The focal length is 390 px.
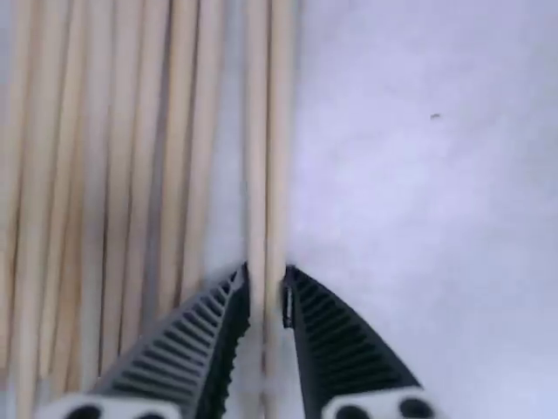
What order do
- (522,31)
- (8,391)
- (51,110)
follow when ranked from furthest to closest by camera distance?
1. (8,391)
2. (51,110)
3. (522,31)

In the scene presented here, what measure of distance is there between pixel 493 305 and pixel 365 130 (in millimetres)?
77

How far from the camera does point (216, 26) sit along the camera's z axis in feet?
0.435

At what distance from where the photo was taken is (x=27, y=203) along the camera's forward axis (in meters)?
0.147

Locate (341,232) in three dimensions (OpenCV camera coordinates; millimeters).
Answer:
(21, 7, 134)

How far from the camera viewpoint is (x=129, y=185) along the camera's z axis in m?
0.148

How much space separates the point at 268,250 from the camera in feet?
0.491

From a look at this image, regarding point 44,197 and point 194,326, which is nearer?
point 194,326

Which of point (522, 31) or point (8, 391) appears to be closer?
point (522, 31)

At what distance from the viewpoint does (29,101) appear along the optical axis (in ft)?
0.462

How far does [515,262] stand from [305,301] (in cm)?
7.2

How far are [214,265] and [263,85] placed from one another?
72 millimetres

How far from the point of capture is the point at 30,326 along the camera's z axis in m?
0.157

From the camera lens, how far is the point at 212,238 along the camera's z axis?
0.150m

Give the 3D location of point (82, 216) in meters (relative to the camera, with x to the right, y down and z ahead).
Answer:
(-0.074, 0.002, 0.150)

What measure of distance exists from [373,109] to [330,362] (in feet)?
0.248

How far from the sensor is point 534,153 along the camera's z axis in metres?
0.121

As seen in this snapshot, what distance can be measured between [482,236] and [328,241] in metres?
0.050

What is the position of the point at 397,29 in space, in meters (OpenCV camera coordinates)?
(0.034, -0.052, 0.114)

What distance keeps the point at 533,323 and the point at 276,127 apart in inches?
4.47

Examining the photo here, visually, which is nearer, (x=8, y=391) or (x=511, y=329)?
(x=511, y=329)

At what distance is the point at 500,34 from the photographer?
4.41 inches

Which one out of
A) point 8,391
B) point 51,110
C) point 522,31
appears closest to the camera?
point 522,31
